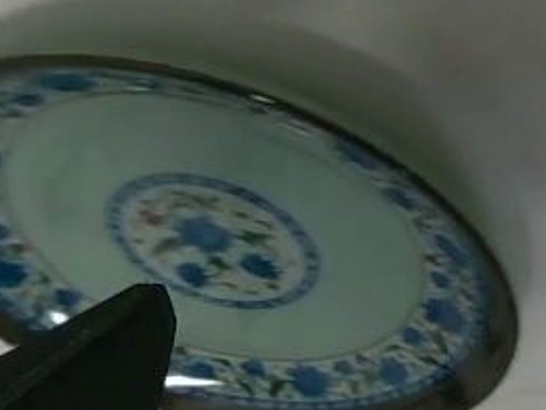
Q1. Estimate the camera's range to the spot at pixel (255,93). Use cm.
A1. 16.1

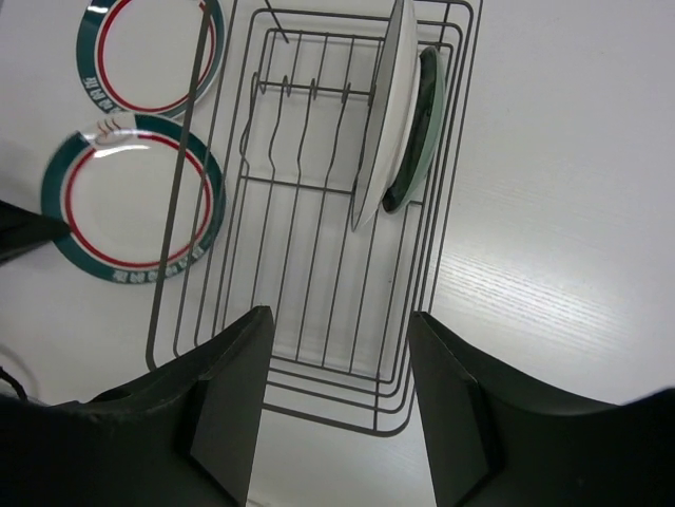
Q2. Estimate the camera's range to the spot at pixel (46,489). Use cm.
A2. 4.3

